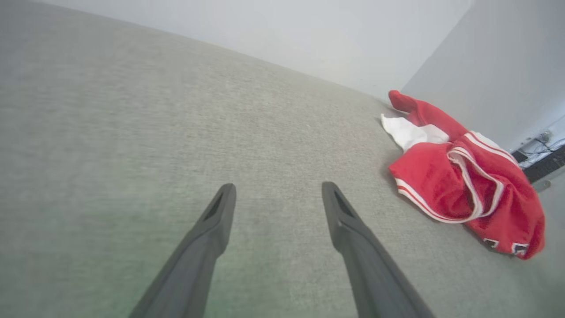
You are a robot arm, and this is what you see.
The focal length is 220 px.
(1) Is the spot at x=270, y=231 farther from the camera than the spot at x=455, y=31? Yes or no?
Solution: No.
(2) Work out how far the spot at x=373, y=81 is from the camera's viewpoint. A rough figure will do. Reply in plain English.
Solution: Seen from the camera, the spot at x=373, y=81 lies at a depth of 660 millimeters.
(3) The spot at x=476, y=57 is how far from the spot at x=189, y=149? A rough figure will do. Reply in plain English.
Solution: A string stretched from the spot at x=189, y=149 to the spot at x=476, y=57 would measure 880 millimeters.
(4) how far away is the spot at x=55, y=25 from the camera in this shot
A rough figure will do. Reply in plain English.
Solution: The distance between the lens and the spot at x=55, y=25 is 219 millimeters.
